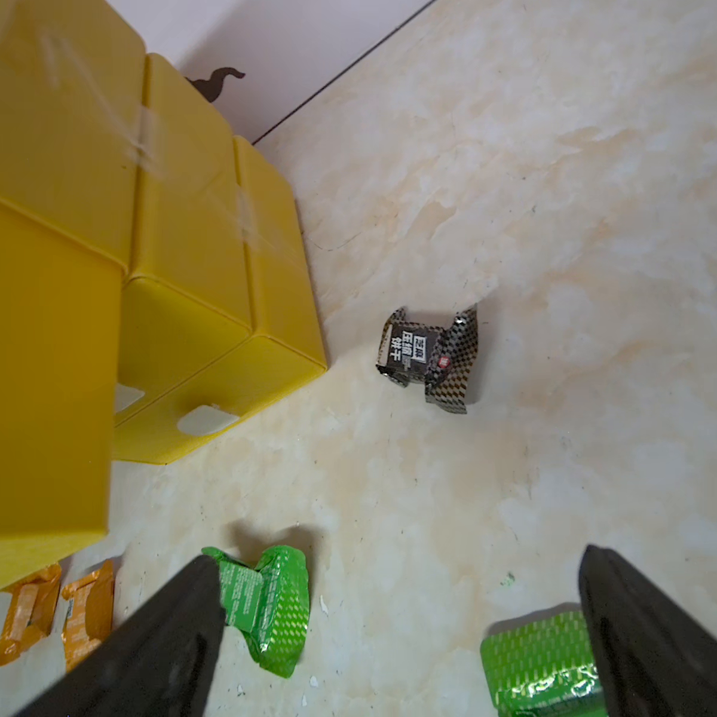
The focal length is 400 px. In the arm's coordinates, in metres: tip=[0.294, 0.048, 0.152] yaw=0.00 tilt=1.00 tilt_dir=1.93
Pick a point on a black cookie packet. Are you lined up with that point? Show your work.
Black cookie packet: pixel (431, 354)
Where the gripper would land if it went straight down: (538, 562)
Gap right in the image ≈ -0.047 m
Gap up in the image ≈ 0.110 m
Image right, in the arm's axes = (cos(yaw), sin(yaw)) = (cos(0.00), sin(0.00)) = (1.000, 0.000)
Image up, in the arm's axes = (-sin(yaw), cos(yaw)) = (0.000, 1.000)
Move = gap right · image right + gap up · image up = -0.047 · (1.000, 0.000) + 0.110 · (0.000, 1.000) = (-0.047, 0.110) m
Goal = tip + move = (0.294, 0.048) + (-0.047, 0.110) = (0.247, 0.158) m
Length of the move = √((-0.047)² + 0.110²) = 0.120 m
Lined up (within 0.02 m)? 0.120 ≥ 0.02, so no
